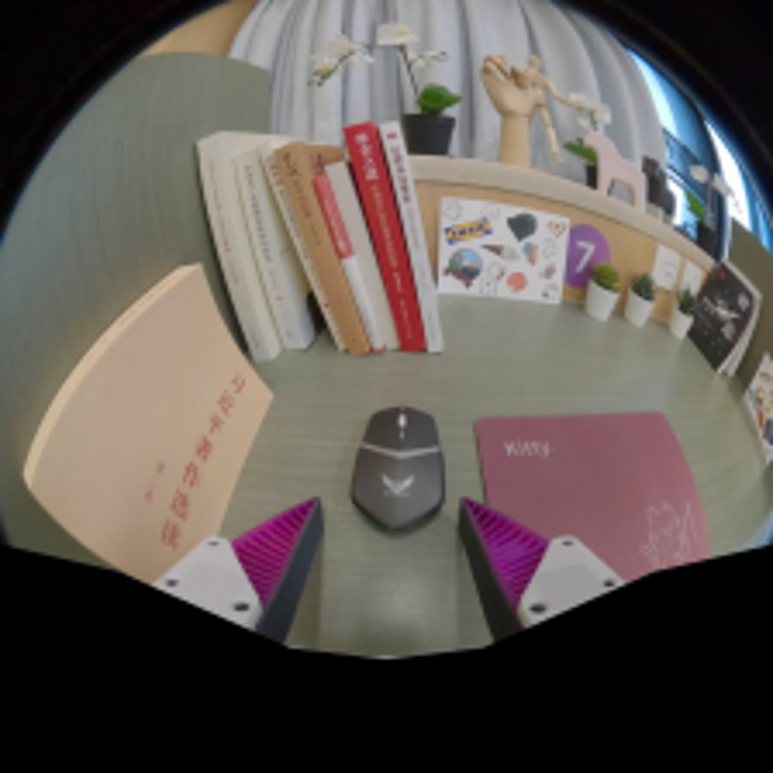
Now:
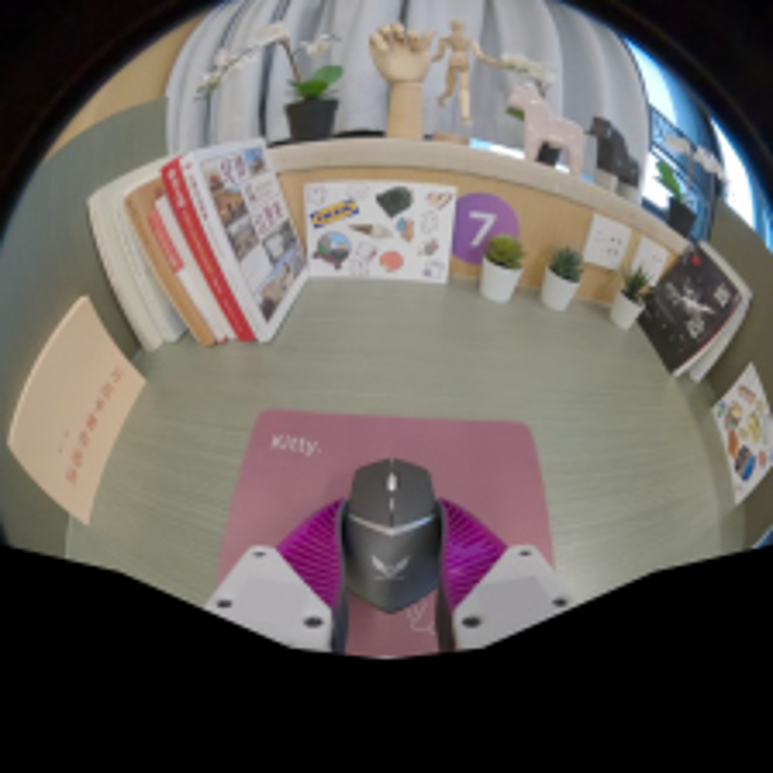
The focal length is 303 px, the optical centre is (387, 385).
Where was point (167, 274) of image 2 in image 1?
[327, 259]
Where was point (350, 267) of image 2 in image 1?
[479, 285]
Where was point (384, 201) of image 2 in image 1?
[514, 225]
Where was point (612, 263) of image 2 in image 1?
[669, 285]
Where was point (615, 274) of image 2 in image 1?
[671, 293]
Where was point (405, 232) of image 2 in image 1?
[530, 256]
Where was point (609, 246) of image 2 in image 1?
[667, 271]
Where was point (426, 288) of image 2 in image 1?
[544, 308]
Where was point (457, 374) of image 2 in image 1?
[610, 378]
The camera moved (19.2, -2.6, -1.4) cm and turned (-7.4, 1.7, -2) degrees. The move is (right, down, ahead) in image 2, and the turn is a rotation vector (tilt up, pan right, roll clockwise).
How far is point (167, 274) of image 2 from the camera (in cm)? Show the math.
In image 1: (327, 259)
Lens distortion: too large to triangulate
Depth: about 25.8 cm
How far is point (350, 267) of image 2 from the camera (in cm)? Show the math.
In image 1: (479, 285)
Lens distortion: too large to triangulate
Depth: about 43.0 cm
